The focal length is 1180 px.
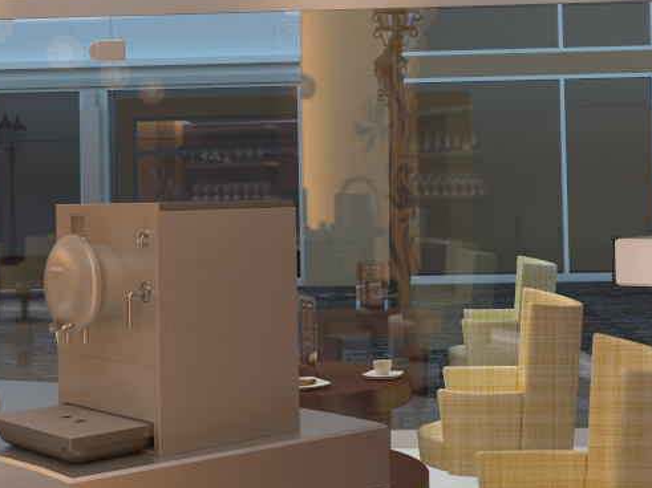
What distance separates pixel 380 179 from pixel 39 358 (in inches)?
87.3

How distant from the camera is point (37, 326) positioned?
6836 millimetres

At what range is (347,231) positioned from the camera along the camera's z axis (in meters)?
6.73

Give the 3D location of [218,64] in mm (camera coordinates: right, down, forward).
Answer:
(-619, -1035, 6717)

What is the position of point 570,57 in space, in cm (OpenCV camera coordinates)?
(139, -106, 662)

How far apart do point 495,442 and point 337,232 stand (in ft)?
7.84

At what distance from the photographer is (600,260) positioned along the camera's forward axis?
21.9 feet

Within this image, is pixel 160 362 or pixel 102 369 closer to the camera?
pixel 160 362

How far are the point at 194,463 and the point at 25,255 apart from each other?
215 inches

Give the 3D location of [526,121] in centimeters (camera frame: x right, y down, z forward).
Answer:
(114, -70, 664)

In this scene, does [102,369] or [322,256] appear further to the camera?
[322,256]

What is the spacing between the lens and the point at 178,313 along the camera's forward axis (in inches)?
63.6

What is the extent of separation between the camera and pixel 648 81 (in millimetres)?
6602

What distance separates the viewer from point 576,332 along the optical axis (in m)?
4.69

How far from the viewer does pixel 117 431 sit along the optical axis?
158cm

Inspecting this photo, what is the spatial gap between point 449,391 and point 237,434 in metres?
2.98

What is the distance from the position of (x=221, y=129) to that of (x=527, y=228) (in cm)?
184

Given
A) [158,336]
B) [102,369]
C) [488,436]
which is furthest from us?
[488,436]

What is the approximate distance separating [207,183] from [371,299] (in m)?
1.14

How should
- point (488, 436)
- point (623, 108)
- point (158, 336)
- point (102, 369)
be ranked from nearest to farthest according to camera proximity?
point (158, 336) < point (102, 369) < point (488, 436) < point (623, 108)

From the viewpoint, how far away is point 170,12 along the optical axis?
671 cm

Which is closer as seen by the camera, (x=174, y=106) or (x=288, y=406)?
(x=288, y=406)

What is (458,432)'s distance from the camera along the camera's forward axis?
15.1ft
